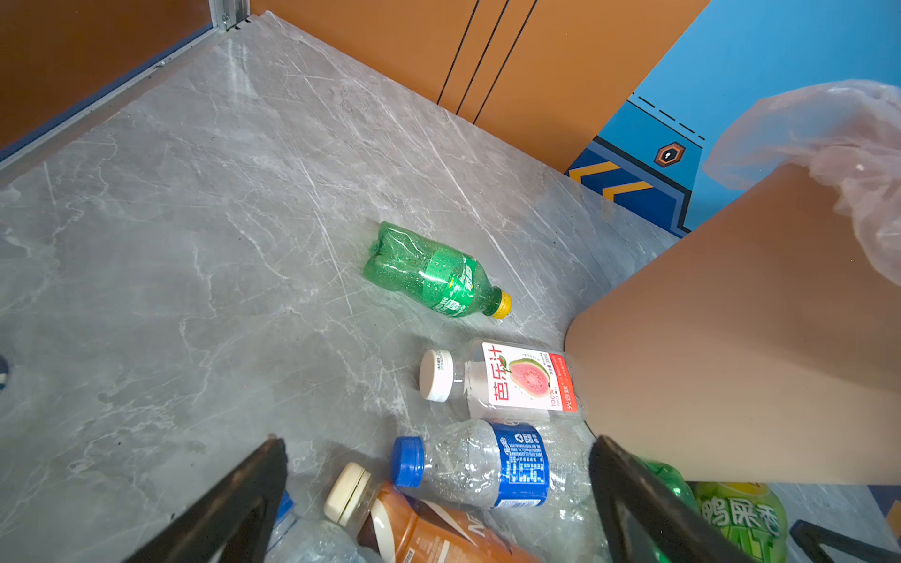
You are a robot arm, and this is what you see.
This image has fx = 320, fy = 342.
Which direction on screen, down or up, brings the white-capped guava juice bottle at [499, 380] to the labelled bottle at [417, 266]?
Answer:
up
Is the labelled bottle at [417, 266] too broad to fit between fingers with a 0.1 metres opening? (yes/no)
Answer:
No
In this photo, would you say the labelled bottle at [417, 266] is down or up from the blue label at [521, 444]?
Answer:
up
